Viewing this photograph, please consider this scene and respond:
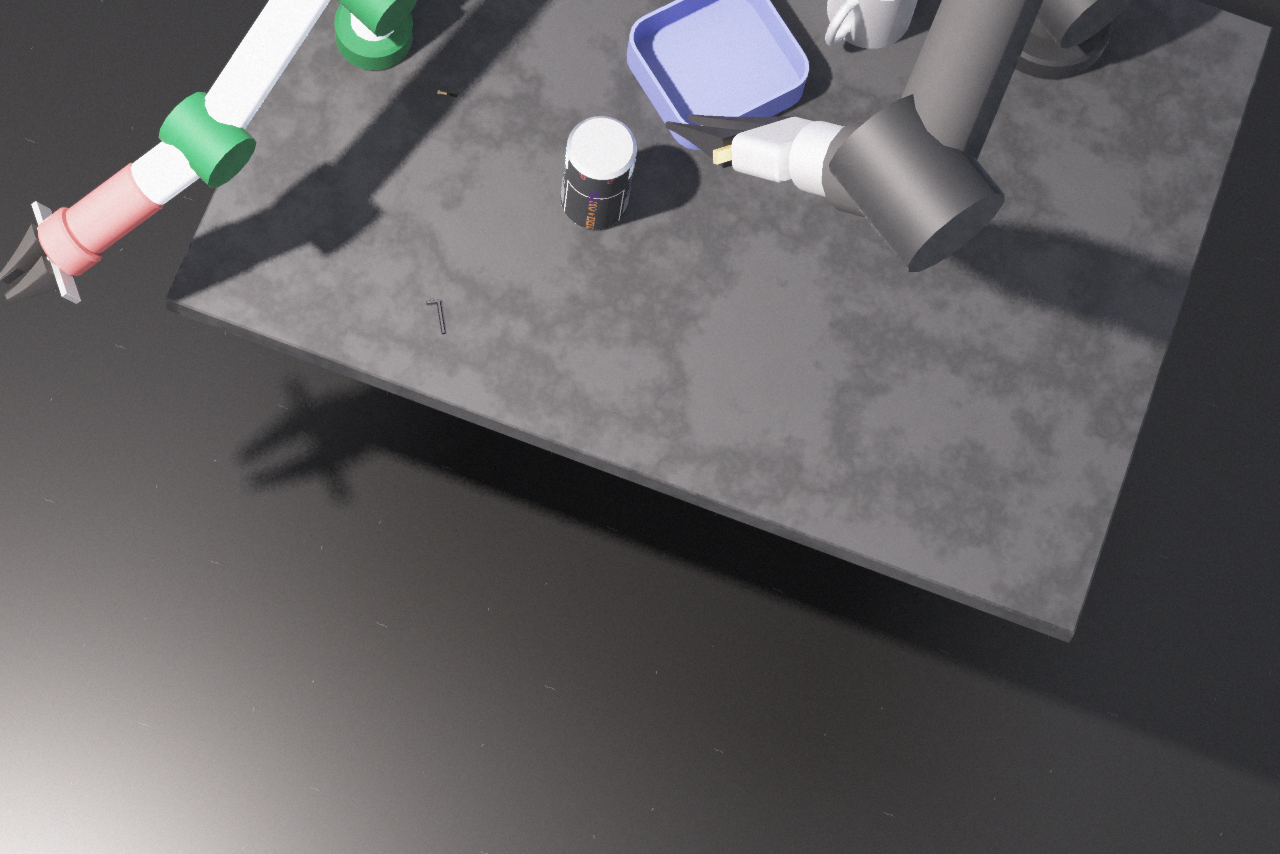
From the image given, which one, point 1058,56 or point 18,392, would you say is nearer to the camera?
point 1058,56

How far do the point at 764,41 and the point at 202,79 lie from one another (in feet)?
2.944

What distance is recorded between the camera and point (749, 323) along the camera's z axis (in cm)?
305.1

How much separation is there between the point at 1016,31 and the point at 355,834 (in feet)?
4.445

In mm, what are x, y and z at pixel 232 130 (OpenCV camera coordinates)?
(-357, -260, 2778)

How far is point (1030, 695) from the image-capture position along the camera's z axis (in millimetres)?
3586

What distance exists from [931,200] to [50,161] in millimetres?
1544

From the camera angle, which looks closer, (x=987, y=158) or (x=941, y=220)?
(x=941, y=220)

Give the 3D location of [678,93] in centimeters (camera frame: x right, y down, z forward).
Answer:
(3.8, -32.9, 312.9)

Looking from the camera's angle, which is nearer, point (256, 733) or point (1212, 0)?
point (256, 733)

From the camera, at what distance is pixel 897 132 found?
2.511 m

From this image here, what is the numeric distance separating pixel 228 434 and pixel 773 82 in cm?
84.8

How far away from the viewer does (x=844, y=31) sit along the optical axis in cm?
313.9

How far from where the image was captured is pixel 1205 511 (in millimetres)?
3680

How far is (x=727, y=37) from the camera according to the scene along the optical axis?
3.155m

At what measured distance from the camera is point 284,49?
9.138 feet

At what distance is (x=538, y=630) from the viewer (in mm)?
3570
